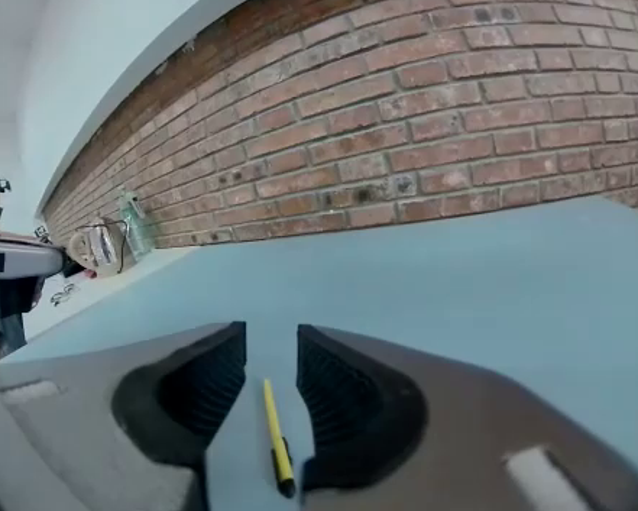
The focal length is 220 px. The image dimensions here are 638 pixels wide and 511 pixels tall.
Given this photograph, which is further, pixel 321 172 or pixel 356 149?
pixel 321 172

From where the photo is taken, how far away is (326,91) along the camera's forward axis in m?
0.428

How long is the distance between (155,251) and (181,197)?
302 mm

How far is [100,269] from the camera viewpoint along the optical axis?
525mm

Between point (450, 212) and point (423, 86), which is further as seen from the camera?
point (450, 212)

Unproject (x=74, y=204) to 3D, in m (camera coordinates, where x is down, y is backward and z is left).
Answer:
(-0.316, -0.983, 1.803)

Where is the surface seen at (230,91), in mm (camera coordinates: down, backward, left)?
(-450, -467, 227)

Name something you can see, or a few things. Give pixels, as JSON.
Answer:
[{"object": "knife", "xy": [275, 440]}]

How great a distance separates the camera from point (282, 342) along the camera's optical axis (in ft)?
0.822

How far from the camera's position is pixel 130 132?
59.9cm

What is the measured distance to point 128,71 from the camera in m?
0.368

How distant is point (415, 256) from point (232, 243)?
52.8 cm

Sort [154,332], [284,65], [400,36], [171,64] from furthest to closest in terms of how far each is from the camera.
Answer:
[171,64]
[284,65]
[400,36]
[154,332]

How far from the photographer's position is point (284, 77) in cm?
42.8

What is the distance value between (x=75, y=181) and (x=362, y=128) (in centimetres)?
179.2

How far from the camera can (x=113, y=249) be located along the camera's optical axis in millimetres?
548

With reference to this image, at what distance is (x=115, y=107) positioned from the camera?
1.694ft

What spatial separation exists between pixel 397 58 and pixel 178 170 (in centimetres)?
72.5
